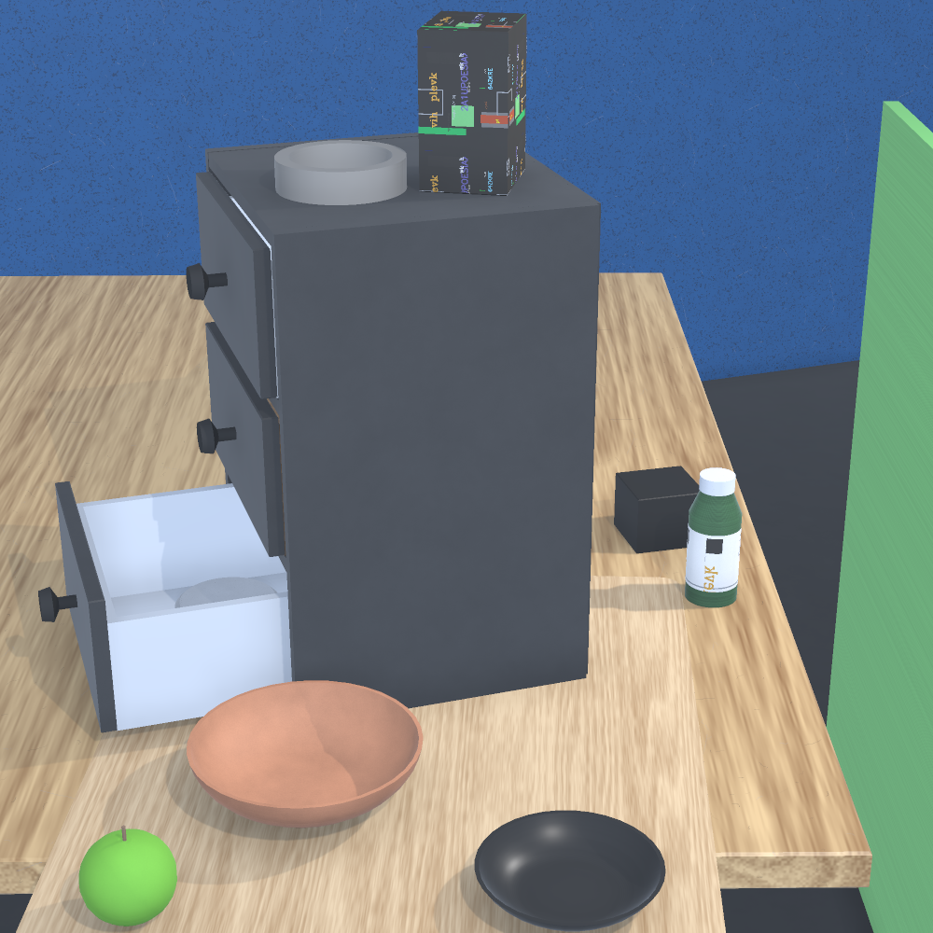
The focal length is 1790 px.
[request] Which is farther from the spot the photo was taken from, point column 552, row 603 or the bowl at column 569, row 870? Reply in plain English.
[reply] The more distant is point column 552, row 603.
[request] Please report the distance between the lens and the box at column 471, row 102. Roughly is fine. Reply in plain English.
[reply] Estimated at 127 centimetres.
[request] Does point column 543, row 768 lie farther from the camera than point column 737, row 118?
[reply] No
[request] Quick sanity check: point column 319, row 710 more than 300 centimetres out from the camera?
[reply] No
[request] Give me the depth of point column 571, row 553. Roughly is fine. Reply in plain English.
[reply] The camera is 137 centimetres from point column 571, row 553.
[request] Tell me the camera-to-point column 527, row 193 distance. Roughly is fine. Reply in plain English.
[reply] I'd say 130 centimetres.
